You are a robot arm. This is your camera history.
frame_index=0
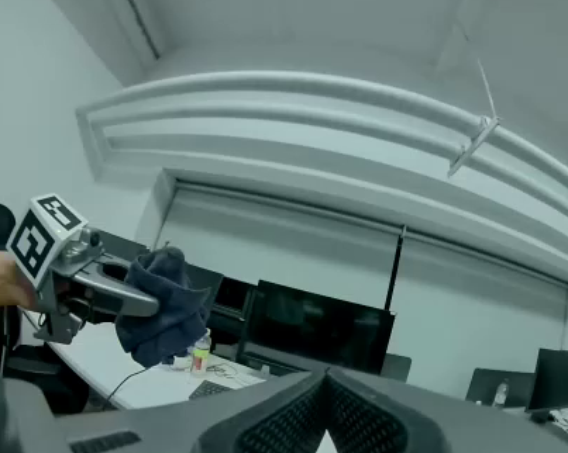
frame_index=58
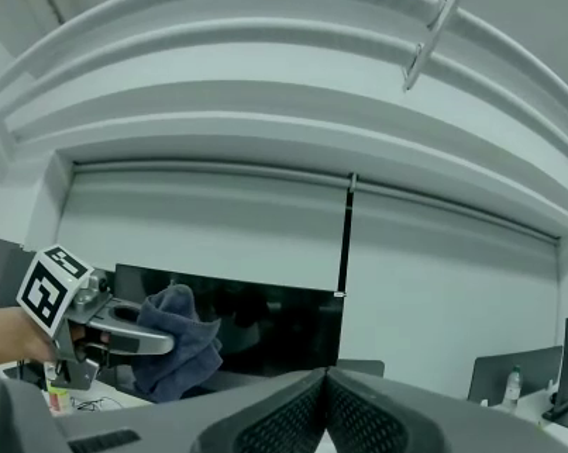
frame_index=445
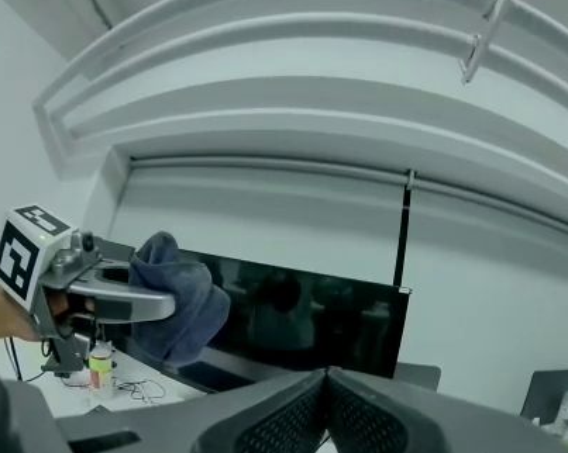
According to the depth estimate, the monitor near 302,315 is forty-four centimetres from the camera.
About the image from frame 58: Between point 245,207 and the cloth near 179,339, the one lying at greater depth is point 245,207.
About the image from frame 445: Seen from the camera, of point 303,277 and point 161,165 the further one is point 161,165.
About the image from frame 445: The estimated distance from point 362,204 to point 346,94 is forty-eight centimetres.
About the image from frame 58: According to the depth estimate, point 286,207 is one hundred centimetres from the camera.
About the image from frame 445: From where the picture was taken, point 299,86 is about eighty-seven centimetres away.
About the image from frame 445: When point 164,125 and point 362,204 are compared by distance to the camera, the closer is point 362,204.
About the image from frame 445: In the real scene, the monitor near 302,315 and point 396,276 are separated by fifty-five centimetres, point to point.
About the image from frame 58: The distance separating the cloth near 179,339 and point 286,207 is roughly eighty-one centimetres.
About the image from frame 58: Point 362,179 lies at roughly ninety-nine centimetres from the camera.
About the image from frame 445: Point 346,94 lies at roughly eighty-three centimetres from the camera.
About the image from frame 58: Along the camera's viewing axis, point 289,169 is one hundred two centimetres out.
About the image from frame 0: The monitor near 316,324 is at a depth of eighty-one centimetres.
